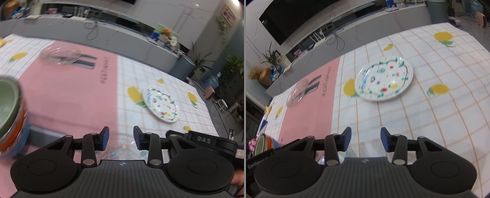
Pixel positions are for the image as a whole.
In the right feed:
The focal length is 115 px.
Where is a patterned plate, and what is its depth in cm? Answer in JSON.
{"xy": [384, 80], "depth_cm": 26.9}
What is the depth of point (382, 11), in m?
1.132
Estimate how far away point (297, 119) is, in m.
0.345
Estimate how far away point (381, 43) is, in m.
0.394
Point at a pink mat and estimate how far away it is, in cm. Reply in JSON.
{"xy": [310, 115], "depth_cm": 32.4}
